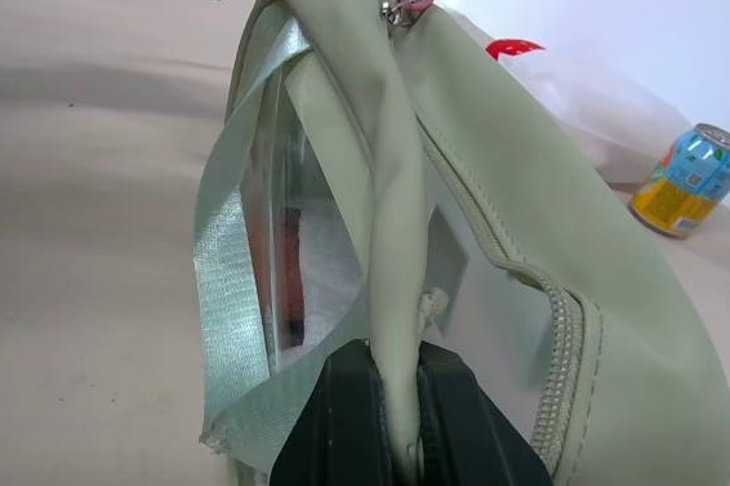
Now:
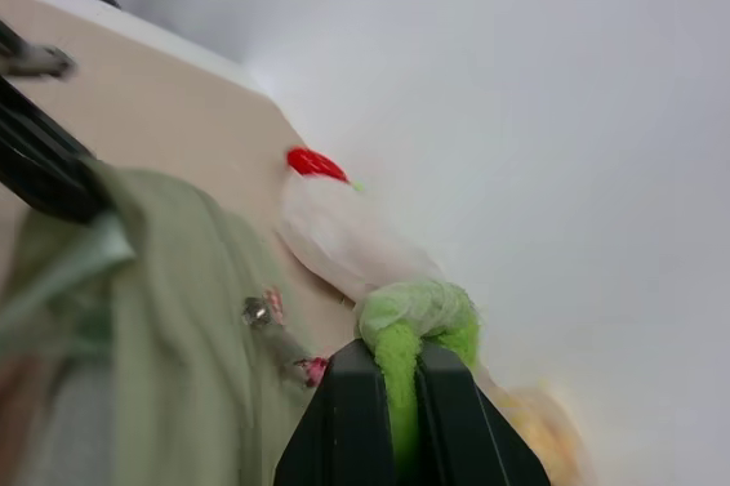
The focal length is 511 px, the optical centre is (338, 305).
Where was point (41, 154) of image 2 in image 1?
moved
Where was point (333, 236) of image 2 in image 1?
[556, 95]
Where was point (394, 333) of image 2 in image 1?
moved
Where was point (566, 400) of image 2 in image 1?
out of view
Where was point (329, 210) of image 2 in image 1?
[548, 71]
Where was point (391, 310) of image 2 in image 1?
moved
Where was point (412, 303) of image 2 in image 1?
moved
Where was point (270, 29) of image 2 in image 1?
out of view
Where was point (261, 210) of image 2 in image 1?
hidden
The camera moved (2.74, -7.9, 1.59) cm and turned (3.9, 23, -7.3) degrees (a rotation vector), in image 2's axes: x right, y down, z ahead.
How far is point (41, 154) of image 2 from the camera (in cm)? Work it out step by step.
Same point in image 1: it moved, so can't triangulate
Depth by eye: about 17.6 cm
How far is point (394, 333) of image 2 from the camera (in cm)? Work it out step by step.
Same point in image 1: it moved, so can't triangulate
Depth by eye: about 8.4 cm
